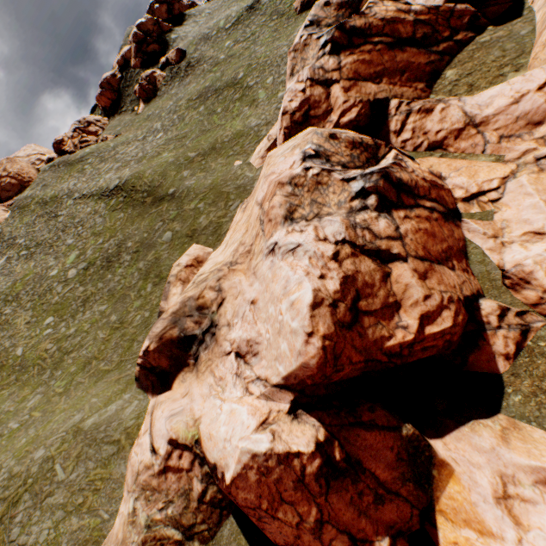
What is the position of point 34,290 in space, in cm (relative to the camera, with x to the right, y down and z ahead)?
(-2723, 203, 3161)

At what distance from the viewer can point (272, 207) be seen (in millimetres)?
14788

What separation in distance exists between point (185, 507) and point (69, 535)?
254 inches

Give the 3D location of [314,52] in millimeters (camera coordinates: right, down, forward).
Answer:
(3302, -17380, 21726)

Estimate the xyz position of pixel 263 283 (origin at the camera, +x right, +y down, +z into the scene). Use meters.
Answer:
(-0.46, 0.56, 14.12)

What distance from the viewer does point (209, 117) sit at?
37.8 metres

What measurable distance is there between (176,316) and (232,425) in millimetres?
8644

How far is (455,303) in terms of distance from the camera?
11.1 meters

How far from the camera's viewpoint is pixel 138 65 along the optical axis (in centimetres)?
5623

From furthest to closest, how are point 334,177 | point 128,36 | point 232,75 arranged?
point 128,36 → point 232,75 → point 334,177

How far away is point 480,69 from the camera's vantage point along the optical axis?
61.4 feet

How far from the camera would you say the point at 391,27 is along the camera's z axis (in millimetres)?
20347

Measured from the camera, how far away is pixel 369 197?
1249cm

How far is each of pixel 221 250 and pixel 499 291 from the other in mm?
17091

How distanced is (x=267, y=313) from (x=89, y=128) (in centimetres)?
6444

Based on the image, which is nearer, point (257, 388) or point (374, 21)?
point (257, 388)

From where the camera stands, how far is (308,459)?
9.94 m

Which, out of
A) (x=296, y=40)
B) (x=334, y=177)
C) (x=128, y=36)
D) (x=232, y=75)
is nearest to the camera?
(x=334, y=177)

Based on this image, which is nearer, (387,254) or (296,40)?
(387,254)

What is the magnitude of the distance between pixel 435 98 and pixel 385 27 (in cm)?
661

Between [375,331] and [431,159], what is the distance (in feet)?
43.1

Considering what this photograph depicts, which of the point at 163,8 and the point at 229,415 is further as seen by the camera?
the point at 163,8

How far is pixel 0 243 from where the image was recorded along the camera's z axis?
4105cm
